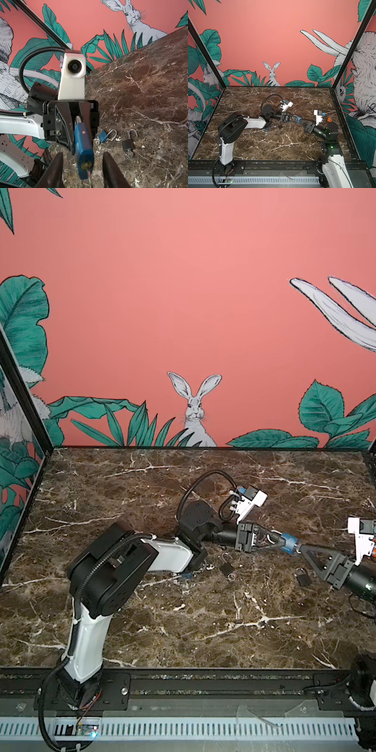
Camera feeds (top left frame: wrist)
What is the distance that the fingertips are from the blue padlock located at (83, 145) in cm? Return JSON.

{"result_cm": 1.1}

